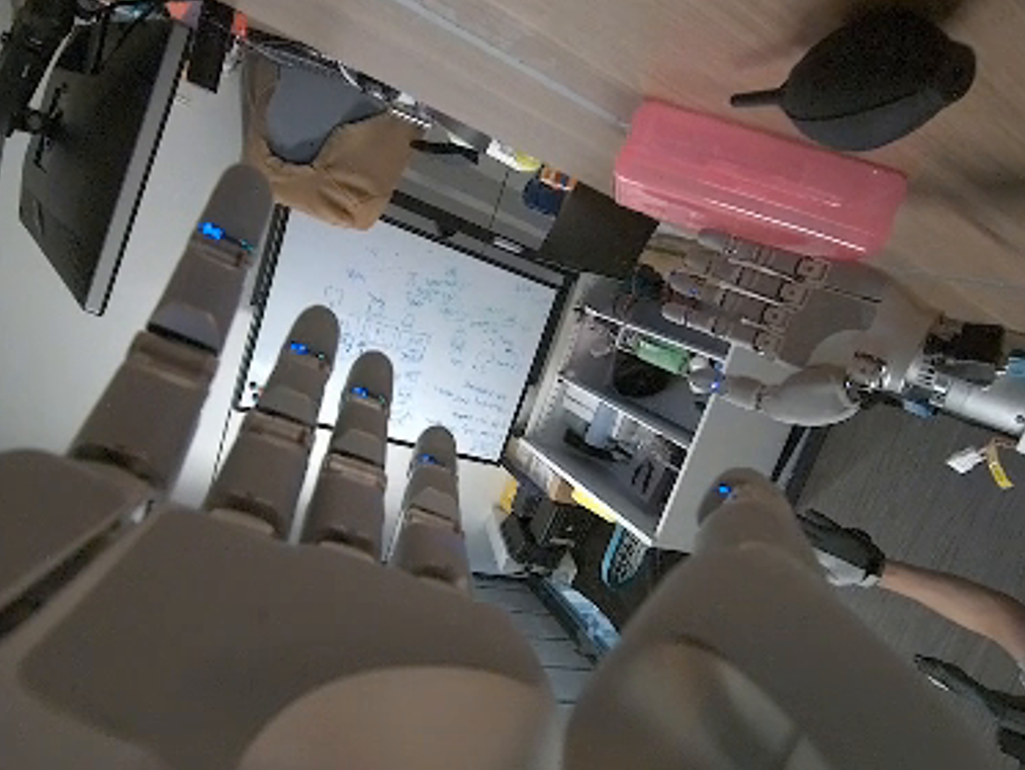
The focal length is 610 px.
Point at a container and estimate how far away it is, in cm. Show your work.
Location: (715, 174)
Endpoints: (622, 150), (892, 227)
Apparent size = sqrt((892 - 622)**2 + (227 - 150)**2) = 281 px
Real size ~ 19.7 cm
Depth = focal length * real size / apparent size = 610 * 19.7 / 281 = 42.8 cm
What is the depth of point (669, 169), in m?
0.463
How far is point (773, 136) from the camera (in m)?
0.443
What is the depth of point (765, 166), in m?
0.445
